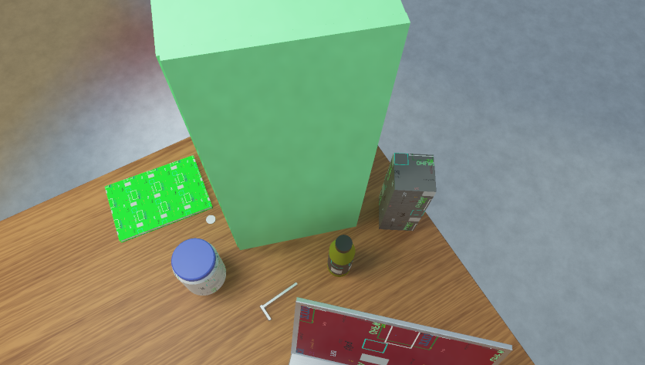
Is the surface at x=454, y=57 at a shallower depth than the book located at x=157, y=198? Nope
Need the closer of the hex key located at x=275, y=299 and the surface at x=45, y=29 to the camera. The hex key located at x=275, y=299
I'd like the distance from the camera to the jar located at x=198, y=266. About 32.5 in
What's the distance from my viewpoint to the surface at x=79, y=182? About 74.9 in
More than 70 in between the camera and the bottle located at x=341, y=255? Nope
